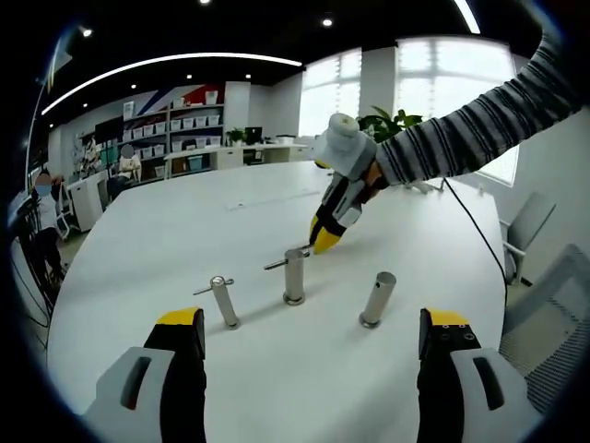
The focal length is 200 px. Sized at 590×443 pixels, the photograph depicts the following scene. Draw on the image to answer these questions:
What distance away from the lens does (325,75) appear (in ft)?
10.241

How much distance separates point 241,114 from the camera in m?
4.531

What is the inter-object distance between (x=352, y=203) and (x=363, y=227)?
0.165 metres

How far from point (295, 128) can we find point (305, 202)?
4.393m

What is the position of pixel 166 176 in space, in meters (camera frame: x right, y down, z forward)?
(-2.152, -0.756, 2.353)

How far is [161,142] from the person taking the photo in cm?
353.5

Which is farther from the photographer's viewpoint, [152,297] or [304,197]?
[304,197]

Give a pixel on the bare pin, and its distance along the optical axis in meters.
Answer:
(377, 297), 0.168 meters

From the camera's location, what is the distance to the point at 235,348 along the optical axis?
0.153 m

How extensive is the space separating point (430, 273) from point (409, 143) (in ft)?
0.675

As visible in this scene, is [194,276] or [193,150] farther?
[193,150]

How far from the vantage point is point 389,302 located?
8.64 inches

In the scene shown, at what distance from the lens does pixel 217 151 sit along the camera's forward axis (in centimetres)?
249.8

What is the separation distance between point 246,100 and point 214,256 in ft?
18.668

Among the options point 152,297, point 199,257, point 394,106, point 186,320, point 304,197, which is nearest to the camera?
point 186,320

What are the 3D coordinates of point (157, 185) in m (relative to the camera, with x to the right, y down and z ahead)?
(-0.696, -0.191, 0.696)

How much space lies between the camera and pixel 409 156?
22.7cm

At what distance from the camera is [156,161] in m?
3.631
